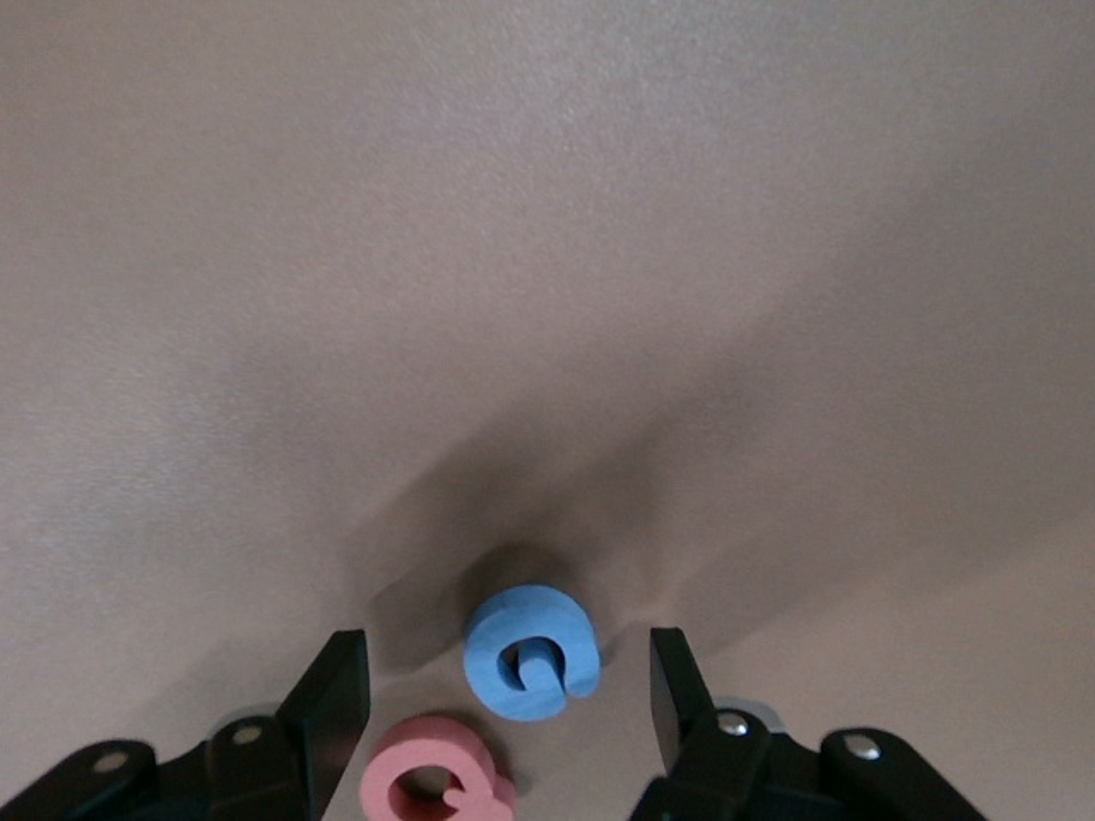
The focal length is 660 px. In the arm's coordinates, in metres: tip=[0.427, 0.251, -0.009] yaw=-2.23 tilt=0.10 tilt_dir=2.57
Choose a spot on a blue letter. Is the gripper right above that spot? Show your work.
Blue letter: at (534, 649)
Where the gripper would land: (508, 654)
Gap right in the picture ≈ 0.006 m
Gap up in the picture ≈ 0.008 m
Picture right, in the arm's axes = (cos(yaw), sin(yaw)) = (cos(-2.23), sin(-2.23)) = (-0.612, -0.790)
Picture up, in the arm's axes = (-sin(yaw), cos(yaw)) = (0.790, -0.612)
Move = gap right × picture right + gap up × picture up = 0.006 × (-0.612, -0.790) + 0.008 × (0.790, -0.612) = (0.003, -0.010) m
Target = tip + move = (0.427, 0.251) + (0.003, -0.010) = (0.430, 0.241) m
Length of the move = √(0.003² + (-0.010)²) = 0.010 m
Lined up (within 0.02 m)? 0.010 < 0.02, so yes
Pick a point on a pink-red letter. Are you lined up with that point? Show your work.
Pink-red letter: at (438, 777)
Where the gripper would land: (508, 654)
Gap right in the picture ≈ -0.018 m
Gap up in the picture ≈ -0.033 m
Picture right, in the arm's axes = (cos(yaw), sin(yaw)) = (cos(-2.23), sin(-2.23)) = (-0.612, -0.790)
Picture up, in the arm's axes = (-sin(yaw), cos(yaw)) = (0.790, -0.612)
Move = gap right × picture right + gap up × picture up = -0.018 × (-0.612, -0.790) + (-0.033) × (0.790, -0.612) = (-0.015, 0.034) m
Target = tip + move = (0.427, 0.251) + (-0.015, 0.034) = (0.412, 0.285) m
Length of the move = √((-0.015)² + 0.034²) = 0.037 m
Lined up (within 0.02 m)? 0.037 ≥ 0.02, so no
